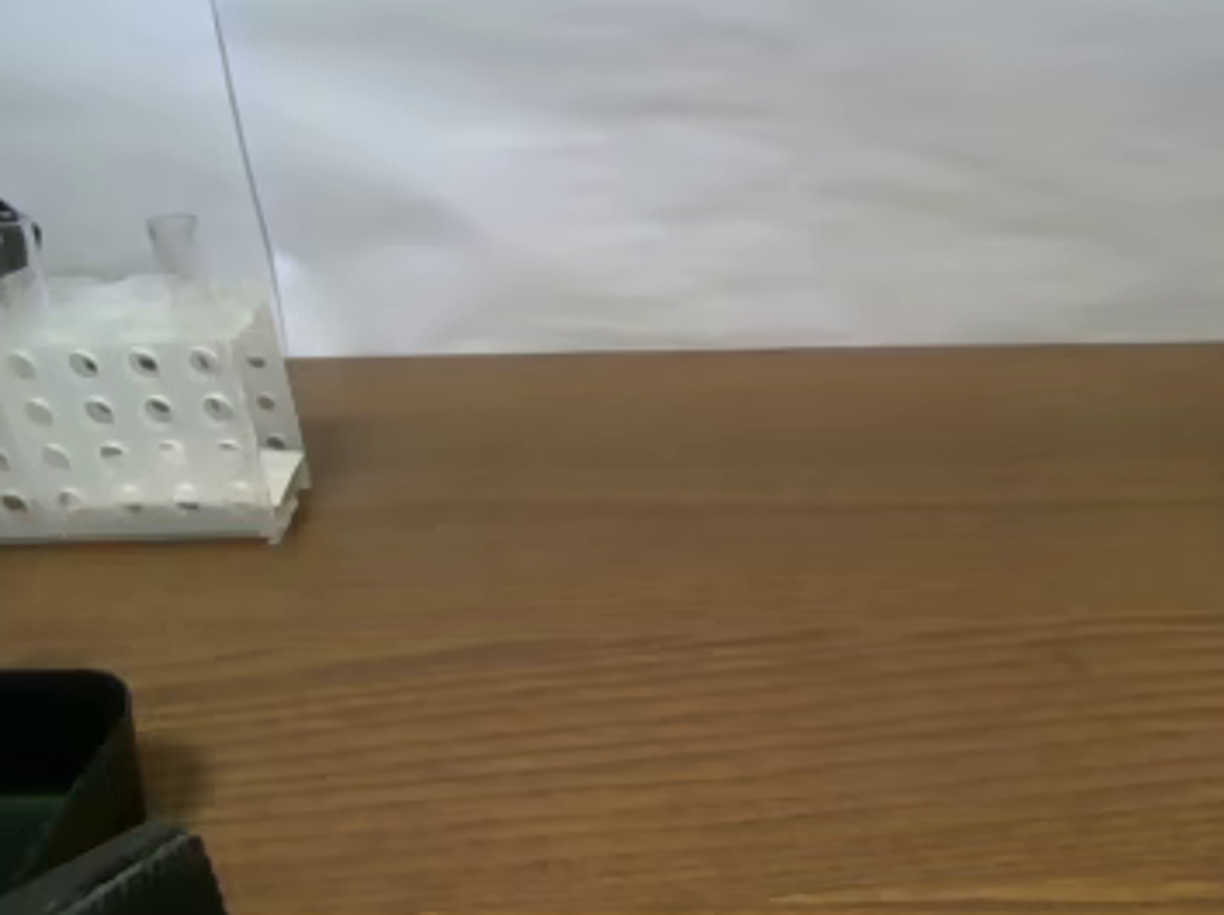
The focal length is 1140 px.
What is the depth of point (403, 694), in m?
0.38
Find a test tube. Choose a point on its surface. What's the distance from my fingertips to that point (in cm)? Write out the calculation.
Where the fingertips would meet: at (767, 897), depth: about 9.9 cm
Test tube: at (1, 227), depth: about 40.7 cm
Ahead = object depth - fingertip depth = 40.7 - 9.9 = 30.8 cm
Right of the fingertips: about -27.6 cm
Down from the fingertips: about -14.7 cm
Straight-line distance = sqrt(ahead^2 + right^2 + down^2) = sqrt(30.8^2 + (-27.6)^2 + (-14.7)^2) = 43.9 cm
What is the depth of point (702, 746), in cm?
36.3
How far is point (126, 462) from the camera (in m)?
0.45
